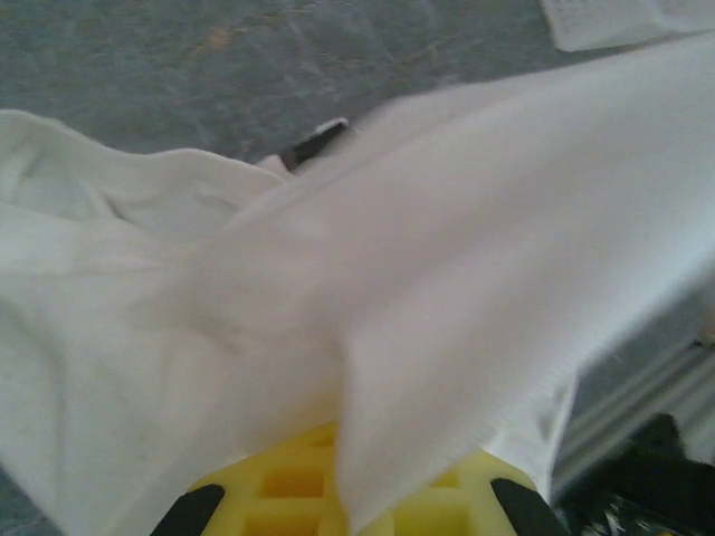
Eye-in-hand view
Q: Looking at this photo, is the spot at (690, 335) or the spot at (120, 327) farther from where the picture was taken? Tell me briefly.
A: The spot at (690, 335) sits farther back.
